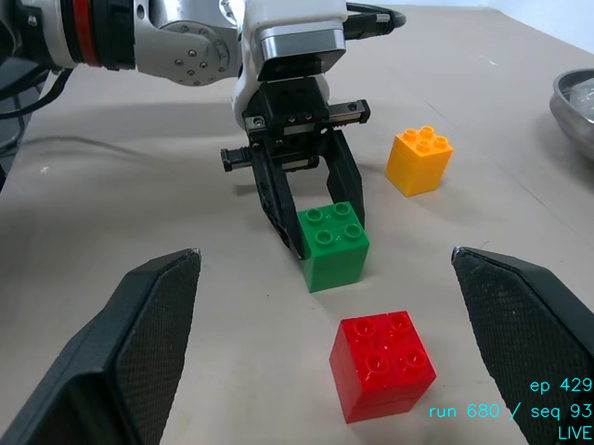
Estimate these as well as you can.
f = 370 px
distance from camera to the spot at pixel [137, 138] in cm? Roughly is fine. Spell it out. thirty centimetres
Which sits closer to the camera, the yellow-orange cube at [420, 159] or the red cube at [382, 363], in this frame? the red cube
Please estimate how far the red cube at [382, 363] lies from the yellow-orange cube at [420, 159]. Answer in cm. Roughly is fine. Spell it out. sixteen centimetres
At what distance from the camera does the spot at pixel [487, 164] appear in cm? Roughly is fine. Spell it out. thirty-one centimetres
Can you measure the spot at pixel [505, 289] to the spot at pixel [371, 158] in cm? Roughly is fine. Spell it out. twenty-three centimetres
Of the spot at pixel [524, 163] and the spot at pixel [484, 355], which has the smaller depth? the spot at pixel [484, 355]
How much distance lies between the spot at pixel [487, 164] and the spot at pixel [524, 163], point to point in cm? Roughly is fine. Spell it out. four centimetres
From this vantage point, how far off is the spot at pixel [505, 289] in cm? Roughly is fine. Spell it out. eight centimetres
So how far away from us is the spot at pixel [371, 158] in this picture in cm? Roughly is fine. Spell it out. thirty centimetres
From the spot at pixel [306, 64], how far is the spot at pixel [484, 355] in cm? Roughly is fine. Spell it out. fifteen centimetres
